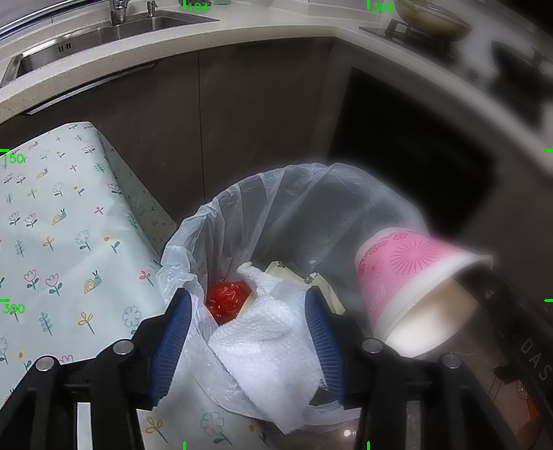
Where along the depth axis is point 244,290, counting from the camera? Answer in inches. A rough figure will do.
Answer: About 12 inches from the camera.
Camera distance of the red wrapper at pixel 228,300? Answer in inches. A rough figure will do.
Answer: Around 12 inches.
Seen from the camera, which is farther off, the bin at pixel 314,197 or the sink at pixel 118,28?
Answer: The more distant is the sink.
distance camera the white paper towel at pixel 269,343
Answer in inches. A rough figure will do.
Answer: Estimated at 7 inches.
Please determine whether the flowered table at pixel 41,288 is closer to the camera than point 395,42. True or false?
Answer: true
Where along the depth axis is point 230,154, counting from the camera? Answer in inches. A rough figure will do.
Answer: 34 inches from the camera.
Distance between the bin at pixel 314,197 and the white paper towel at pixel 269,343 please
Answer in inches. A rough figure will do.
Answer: 8 inches or so.
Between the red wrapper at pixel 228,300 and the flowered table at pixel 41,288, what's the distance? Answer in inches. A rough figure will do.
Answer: Just about 8 inches.
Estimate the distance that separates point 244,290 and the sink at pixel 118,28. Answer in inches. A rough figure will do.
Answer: Somewhere around 37 inches.
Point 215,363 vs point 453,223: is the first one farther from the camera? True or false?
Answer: false
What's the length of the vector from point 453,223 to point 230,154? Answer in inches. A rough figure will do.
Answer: Somewhere around 31 inches.
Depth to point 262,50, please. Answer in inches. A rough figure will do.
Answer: Somewhere near 26 inches.
